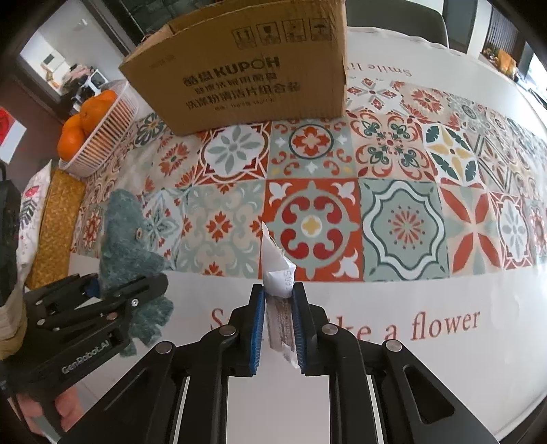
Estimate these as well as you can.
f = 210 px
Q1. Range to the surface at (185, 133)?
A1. The surface at (185, 133) is at a depth of 25cm.

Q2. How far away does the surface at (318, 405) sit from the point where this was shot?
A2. The distance from the camera to the surface at (318, 405) comes out to 14cm.

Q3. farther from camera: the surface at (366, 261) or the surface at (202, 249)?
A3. Ranking the surface at (366, 261) and the surface at (202, 249) by depth, the farther comes out as the surface at (202, 249).

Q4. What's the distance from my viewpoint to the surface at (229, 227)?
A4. Relative to the camera, the surface at (229, 227) sits at a depth of 21cm.

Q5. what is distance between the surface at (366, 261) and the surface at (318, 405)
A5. Between the surface at (366, 261) and the surface at (318, 405), the distance is 14cm.

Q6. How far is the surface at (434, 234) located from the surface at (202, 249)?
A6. The real-world distance between the surface at (434, 234) and the surface at (202, 249) is approximately 23cm.

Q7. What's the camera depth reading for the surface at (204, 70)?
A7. Seen from the camera, the surface at (204, 70) lies at a depth of 15cm.

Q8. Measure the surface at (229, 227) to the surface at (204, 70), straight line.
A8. The surface at (204, 70) lies at a distance from the surface at (229, 227) of about 17cm.

